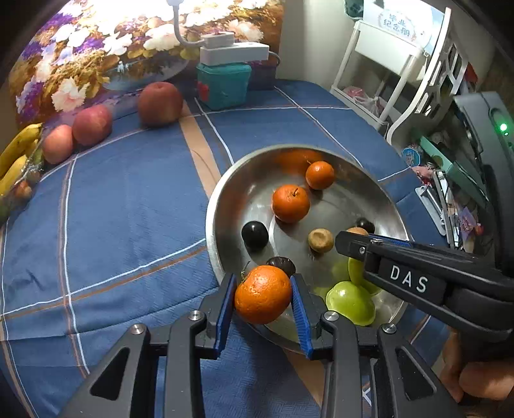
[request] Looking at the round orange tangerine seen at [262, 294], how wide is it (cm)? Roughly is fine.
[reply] 3 centimetres
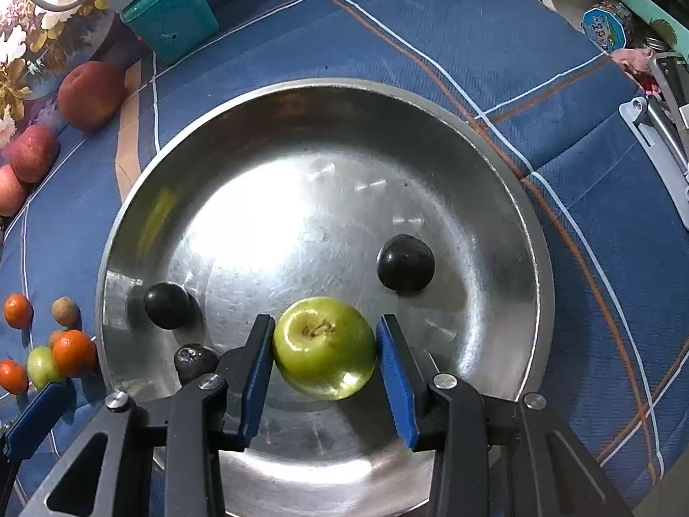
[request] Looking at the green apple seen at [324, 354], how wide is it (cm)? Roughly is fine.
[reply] 4 centimetres
